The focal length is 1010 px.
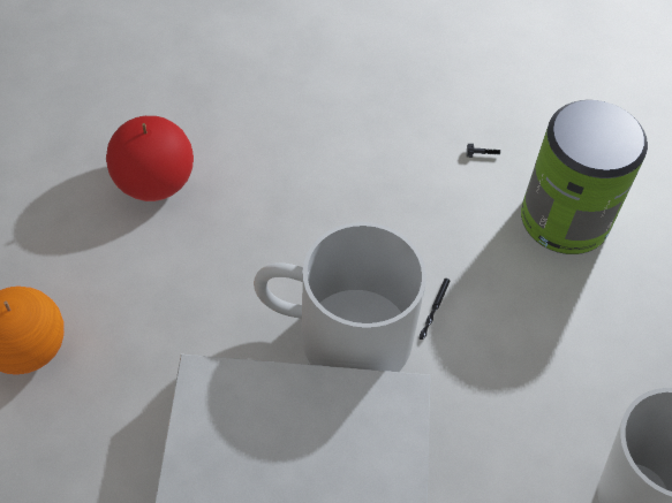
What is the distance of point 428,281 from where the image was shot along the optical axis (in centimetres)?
79.6

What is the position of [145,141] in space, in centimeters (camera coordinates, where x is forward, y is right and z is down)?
(78.2, -14.7, -8.6)

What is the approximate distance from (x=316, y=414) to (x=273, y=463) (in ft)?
0.147

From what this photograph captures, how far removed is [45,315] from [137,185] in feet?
0.439

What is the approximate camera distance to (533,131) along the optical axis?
884 millimetres

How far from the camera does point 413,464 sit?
26.43 inches

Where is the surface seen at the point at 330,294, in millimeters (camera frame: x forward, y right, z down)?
(778, -4, 33)

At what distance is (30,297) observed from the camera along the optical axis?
28.02 inches

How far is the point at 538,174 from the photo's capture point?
30.37 inches

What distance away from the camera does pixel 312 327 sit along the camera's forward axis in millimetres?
704

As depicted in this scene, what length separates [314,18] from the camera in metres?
0.950

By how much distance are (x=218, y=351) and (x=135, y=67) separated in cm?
30.0

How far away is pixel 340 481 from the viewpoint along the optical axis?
66.3cm

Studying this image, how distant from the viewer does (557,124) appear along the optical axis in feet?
2.444

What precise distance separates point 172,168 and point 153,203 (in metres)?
0.052

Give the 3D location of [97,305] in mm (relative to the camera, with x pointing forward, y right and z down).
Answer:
(773, -183, 42)

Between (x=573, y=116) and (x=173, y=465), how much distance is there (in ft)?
1.252

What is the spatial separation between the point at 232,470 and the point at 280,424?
0.045 metres
